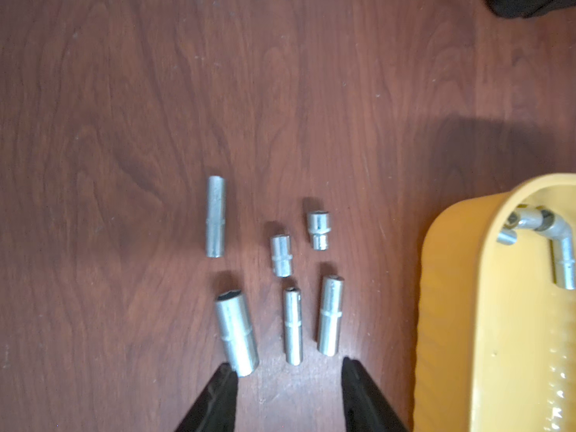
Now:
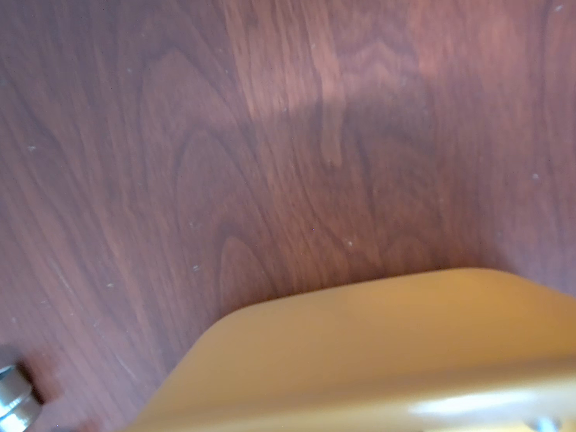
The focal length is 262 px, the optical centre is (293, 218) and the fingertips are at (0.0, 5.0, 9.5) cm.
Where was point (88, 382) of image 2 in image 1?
[355, 233]
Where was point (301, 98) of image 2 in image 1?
[496, 118]
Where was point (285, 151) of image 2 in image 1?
[485, 139]
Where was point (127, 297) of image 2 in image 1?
[396, 187]
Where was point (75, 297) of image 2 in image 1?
[369, 179]
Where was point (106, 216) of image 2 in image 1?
[401, 140]
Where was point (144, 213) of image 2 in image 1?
[420, 145]
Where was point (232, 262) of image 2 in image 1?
[451, 181]
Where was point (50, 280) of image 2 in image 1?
[359, 166]
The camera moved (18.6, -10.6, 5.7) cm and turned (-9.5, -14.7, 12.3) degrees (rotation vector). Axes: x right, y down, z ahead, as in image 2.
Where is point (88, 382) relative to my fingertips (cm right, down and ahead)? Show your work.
Match in image 1: (355, 233)
Lens distortion: small
Corrected for the turn = (355, 233) rotated by (9.5, 14.7, -12.3) degrees = (430, 166)
Shift in x = 430 - 88 = 342 px
Pixels from centre = 430 - 293 = 137 px
Depth = (focal length * move right - pixels from centre * move ahead) / shift = (262 * 18.6 - 137 * 5.7) / 342 = (4873.2 - 780.9) / 342 = 4092.3 / 342 = 12.0 cm
Right of the camera: about -9.4 cm
Down from the camera: about 7.1 cm
From the fingertips = (right, down, depth) - fingertips = (-9.4, 7.1, 12.0) - (0.0, 5.0, 9.5) = (-9.4, 2.1, 2.5) cm
Between the fingers? no
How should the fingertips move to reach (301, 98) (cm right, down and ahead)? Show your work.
Match in image 1: (496, 118)
Lens distortion: small
Corrected for the turn = (496, 118) rotated by (9.5, 14.7, -12.3) degrees = (624, -47)
Shift in x = 624 - 301 = 323 px
Pixels from centre = 624 - 293 = 331 px
Depth = (focal length * move right - pixels from centre * move ahead) / shift = (262 * 18.6 - 331 * 5.7) / 323 = (4873.2 - 1886.7) / 323 = 2986.5 / 323 = 9.2 cm
Right of the camera: about 0.3 cm
Down from the camera: about -4.0 cm
From the fingertips = (right, down, depth) - fingertips = (0.3, -4.0, 9.2) - (0.0, 5.0, 9.5) = (0.3, -9.0, -0.3) cm
Between the fingers? no
